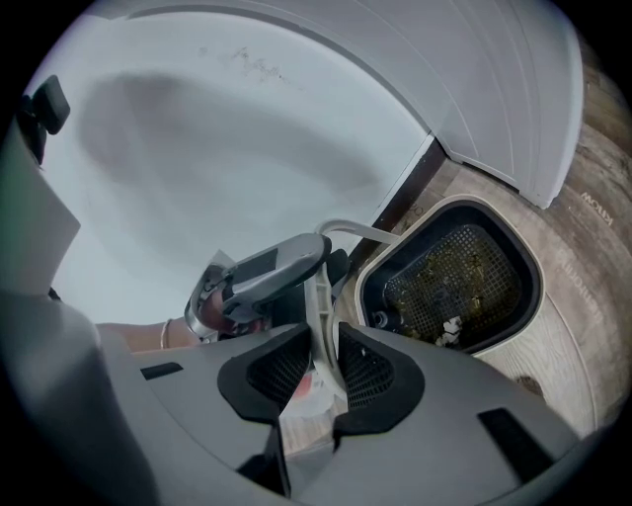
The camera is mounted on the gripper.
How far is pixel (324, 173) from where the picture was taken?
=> About 28.4 cm.
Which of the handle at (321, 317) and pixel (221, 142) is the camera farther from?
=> The farther one is pixel (221, 142).
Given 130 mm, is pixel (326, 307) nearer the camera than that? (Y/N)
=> Y
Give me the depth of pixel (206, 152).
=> 19.8 cm.
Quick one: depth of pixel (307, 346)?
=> Approximately 9.5 cm.
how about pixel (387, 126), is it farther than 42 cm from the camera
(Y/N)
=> N
